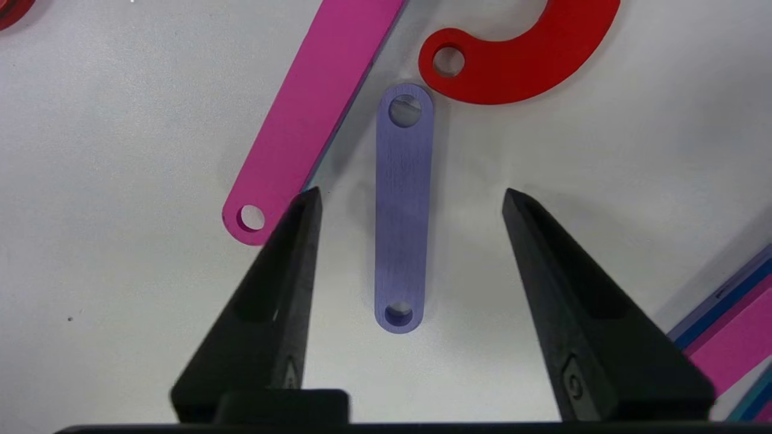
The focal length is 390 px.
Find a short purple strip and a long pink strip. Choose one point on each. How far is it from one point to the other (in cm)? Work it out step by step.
Short purple strip: at (402, 211), depth: about 13.2 cm
Long pink strip: at (313, 109), depth: about 11.9 cm
Gap in the image plane: about 4.2 cm
Depth gap = 13.2 - 11.9 = 1.3 cm
Total distance = sqrt(gap in the image plane^2 + depth gap^2) = sqrt(4.2^2 + 1.3^2) = 4.4 cm
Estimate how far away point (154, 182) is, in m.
0.141
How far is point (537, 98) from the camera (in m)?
0.123
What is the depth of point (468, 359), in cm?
15.3
